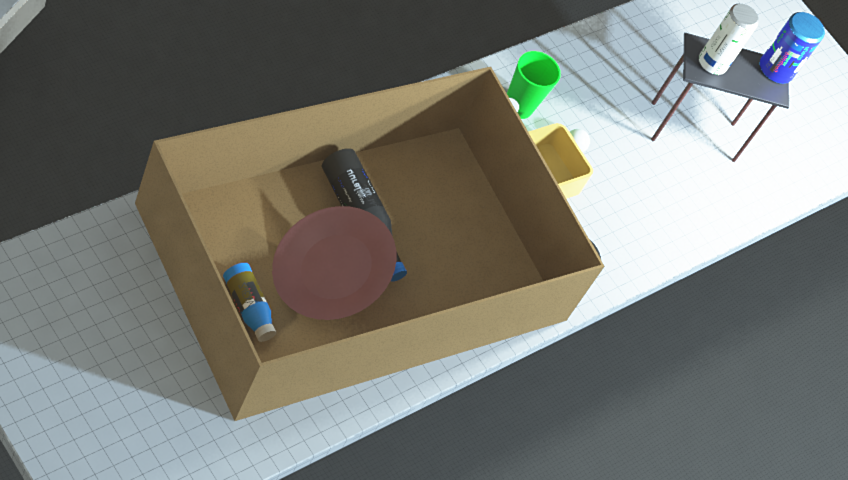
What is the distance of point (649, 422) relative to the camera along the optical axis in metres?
3.748

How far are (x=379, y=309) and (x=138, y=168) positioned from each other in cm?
93.4

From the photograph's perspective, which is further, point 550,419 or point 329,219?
point 550,419

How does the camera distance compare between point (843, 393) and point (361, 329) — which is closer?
point (361, 329)

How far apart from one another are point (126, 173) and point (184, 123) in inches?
7.12

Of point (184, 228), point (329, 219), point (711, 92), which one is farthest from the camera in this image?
point (711, 92)

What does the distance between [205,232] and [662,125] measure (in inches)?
33.76

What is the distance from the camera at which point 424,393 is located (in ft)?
9.537

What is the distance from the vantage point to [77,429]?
106.33 inches

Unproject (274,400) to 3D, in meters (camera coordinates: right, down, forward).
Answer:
(-0.221, 0.238, 2.783)

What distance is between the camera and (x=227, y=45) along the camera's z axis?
395.0 cm

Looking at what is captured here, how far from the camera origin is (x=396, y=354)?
2.847 meters

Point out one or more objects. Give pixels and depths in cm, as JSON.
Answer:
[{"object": "cup", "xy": [533, 81], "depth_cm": 326.5}]

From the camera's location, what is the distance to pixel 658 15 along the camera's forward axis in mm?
3508

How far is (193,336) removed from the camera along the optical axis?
2841 millimetres

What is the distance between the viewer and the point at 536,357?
3.752 meters

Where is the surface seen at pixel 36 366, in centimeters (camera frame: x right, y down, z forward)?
(-56.4, 18.4, 273.6)

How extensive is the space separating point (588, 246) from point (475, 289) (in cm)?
20.9
